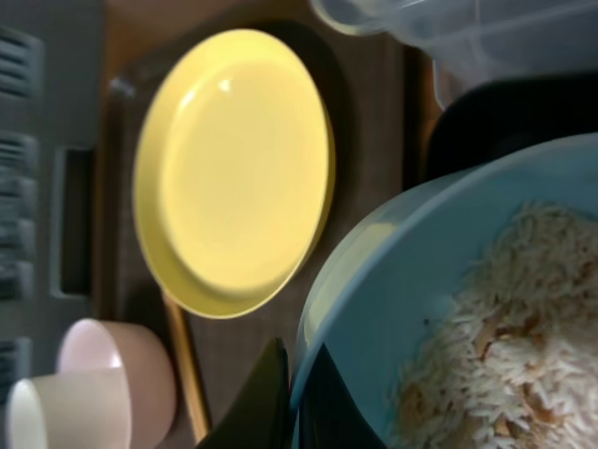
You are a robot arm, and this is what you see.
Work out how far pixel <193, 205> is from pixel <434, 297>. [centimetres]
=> 22.0 cm
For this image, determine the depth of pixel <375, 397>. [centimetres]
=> 12.3 cm
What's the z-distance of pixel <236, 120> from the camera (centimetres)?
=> 27.5 cm
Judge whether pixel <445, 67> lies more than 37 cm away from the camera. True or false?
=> false
